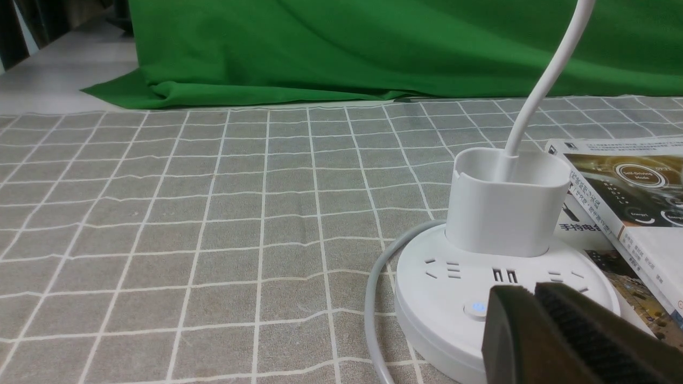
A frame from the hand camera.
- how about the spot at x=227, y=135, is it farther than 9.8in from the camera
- yes
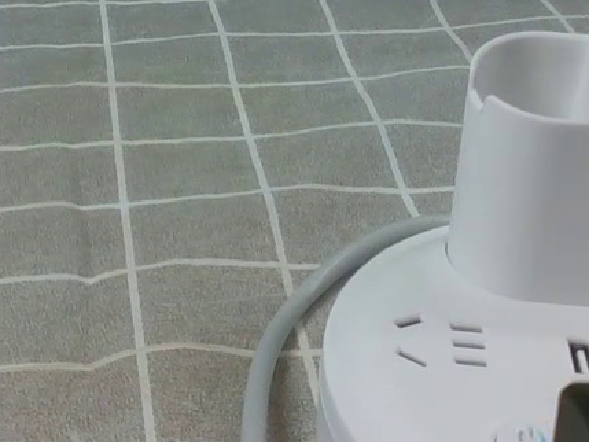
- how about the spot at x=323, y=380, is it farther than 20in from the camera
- no
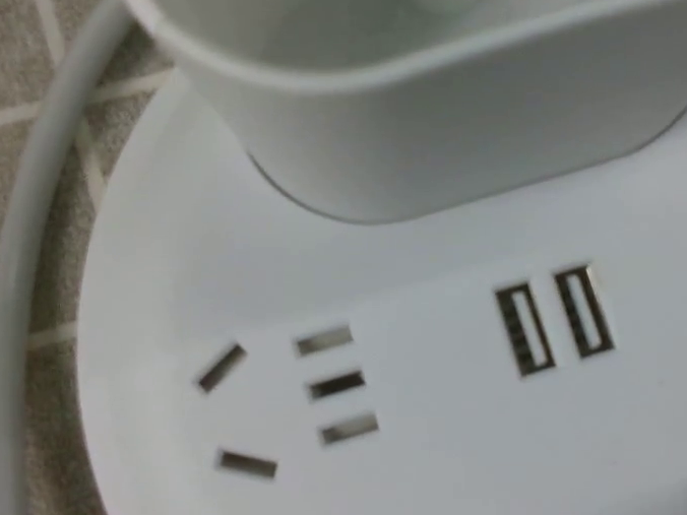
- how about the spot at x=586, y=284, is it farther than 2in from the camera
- yes
